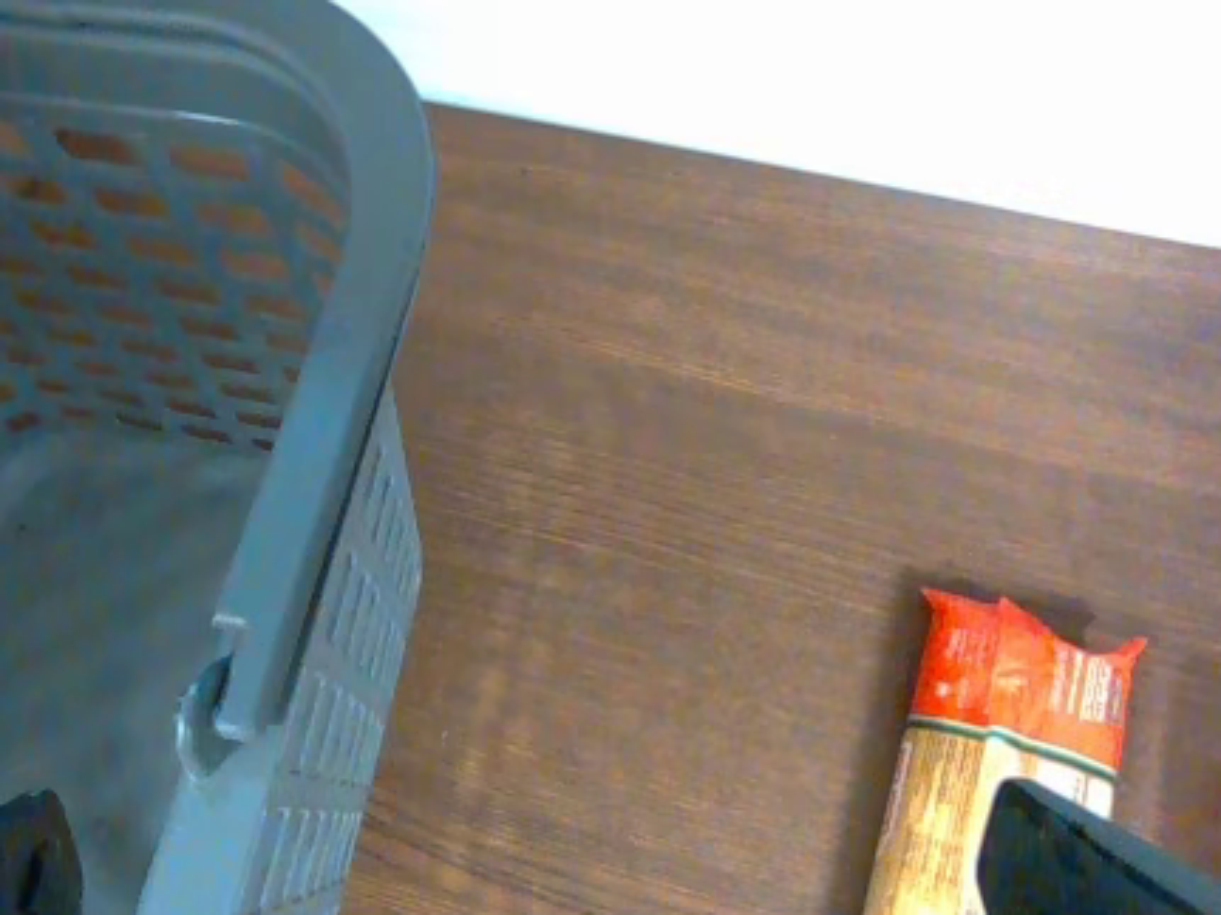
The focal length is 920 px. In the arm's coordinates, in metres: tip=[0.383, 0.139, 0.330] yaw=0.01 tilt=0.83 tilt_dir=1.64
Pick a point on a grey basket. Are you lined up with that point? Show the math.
Grey basket: at (26, 228)
Where the gripper would land if it went straight down: (586, 865)
Offset right in the image: about -0.184 m
Offset up in the image: about 0.200 m
Image right, in the arm's axes = (cos(yaw), sin(yaw)) = (cos(0.01), sin(0.01)) = (1.000, 0.010)
Image up, in the arm's axes = (-sin(yaw), cos(yaw)) = (-0.010, 1.000)
Move = offset right * image right + offset up * image up = -0.184 * (1.000, 0.010) + 0.200 * (-0.010, 1.000) = (-0.186, 0.198) m
New position = tip + move = (0.383, 0.139) + (-0.186, 0.198) = (0.197, 0.337) m
Length of the move = sqrt((-0.186)^2 + 0.198^2) = 0.272 m
Lined up (within 0.02 m)? 0.272 >= 0.02, so no
